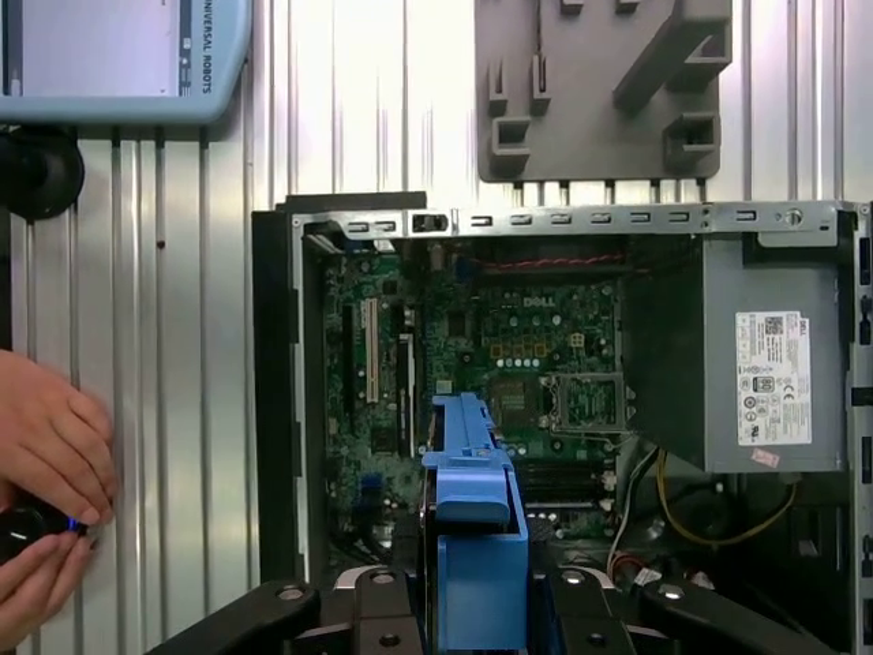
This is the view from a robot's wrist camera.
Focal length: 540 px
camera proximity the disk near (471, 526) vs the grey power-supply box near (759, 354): the disk
